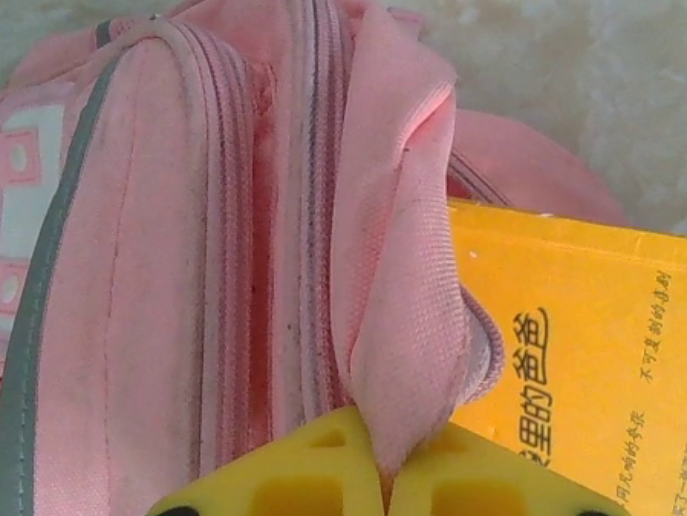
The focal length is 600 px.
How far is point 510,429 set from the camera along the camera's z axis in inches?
7.45

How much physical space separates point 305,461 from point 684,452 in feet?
0.486

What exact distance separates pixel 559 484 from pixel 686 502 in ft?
0.459

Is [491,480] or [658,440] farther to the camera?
[658,440]

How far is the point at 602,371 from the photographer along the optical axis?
17.8 centimetres

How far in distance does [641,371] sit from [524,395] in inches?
1.41

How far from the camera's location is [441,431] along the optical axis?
0.084 metres

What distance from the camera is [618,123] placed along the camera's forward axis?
42.3cm

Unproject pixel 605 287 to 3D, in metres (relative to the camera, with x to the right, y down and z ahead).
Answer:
(0.078, 0.009, 0.174)

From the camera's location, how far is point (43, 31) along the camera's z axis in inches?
17.14

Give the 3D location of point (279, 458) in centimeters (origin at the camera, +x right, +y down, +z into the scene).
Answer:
(-0.8, 2.5, 7.7)

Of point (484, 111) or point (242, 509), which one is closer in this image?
point (242, 509)

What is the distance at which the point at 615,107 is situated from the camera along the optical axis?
425mm

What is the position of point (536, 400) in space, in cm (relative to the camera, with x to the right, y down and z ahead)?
(6.0, 4.4, 18.7)

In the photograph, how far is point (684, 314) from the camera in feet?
0.547

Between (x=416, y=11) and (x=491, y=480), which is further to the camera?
(x=416, y=11)

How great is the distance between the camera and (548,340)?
18.1cm

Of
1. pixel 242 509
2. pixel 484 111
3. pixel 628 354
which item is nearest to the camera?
pixel 242 509

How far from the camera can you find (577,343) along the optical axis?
17.9 centimetres

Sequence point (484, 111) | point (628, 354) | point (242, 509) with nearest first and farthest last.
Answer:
point (242, 509)
point (628, 354)
point (484, 111)

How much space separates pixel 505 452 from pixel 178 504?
40 millimetres

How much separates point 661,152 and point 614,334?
30.4 cm
